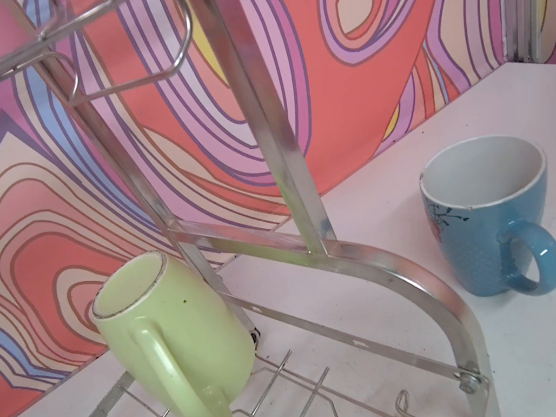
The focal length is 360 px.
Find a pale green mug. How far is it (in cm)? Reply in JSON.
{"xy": [169, 326], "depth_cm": 22.8}
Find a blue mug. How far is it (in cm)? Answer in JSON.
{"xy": [482, 179], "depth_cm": 30.1}
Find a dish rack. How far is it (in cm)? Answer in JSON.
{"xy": [313, 249], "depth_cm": 19.0}
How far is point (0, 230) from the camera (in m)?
0.414
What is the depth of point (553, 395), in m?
0.238
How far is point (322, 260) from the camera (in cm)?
19.2
